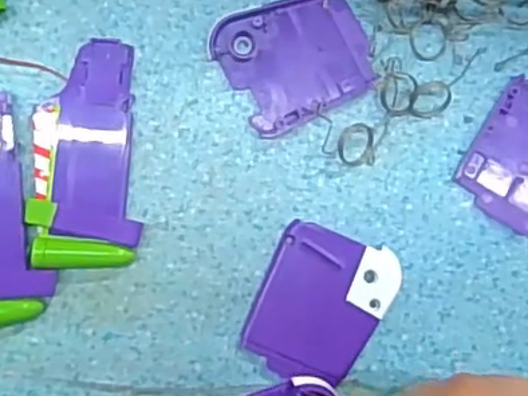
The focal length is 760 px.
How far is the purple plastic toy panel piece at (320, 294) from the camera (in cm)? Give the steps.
Opposite edges: (346, 236), (284, 379)
Real size ≈ 6.4 cm
Apparent size = sqrt((346 - 284)^2 + (379 - 236)^2) = 156 px
Depth = focal length * real size / apparent size = 760 * 6.4 / 156 = 31.2 cm
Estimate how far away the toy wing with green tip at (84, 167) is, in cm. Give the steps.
Opposite edges: (90, 39), (102, 268)
Real size ≈ 9.2 cm
Apparent size = sqrt((102 - 90)^2 + (268 - 39)^2) = 229 px
Depth = focal length * real size / apparent size = 760 * 9.2 / 229 = 30.5 cm
